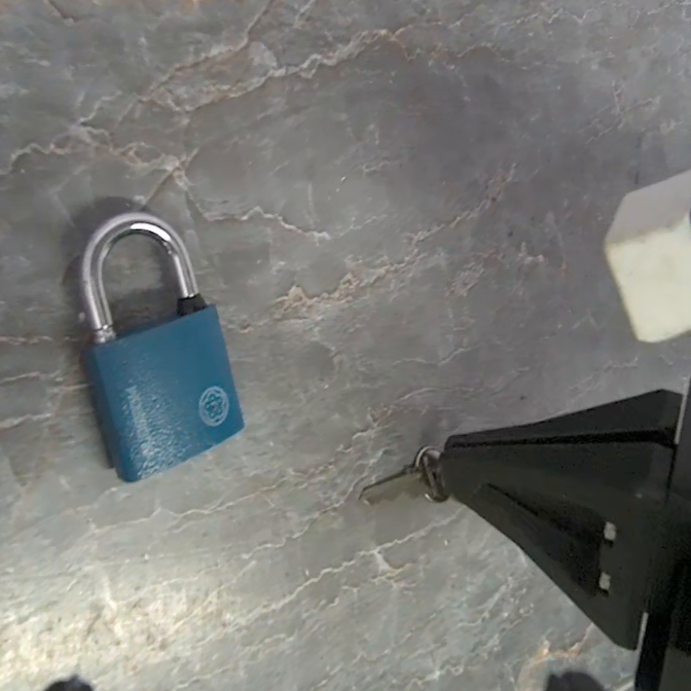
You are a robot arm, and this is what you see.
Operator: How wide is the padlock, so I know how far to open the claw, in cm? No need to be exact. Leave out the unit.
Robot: 4
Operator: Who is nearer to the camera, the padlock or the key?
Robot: padlock
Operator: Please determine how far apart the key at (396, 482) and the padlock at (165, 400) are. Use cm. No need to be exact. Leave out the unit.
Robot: 11
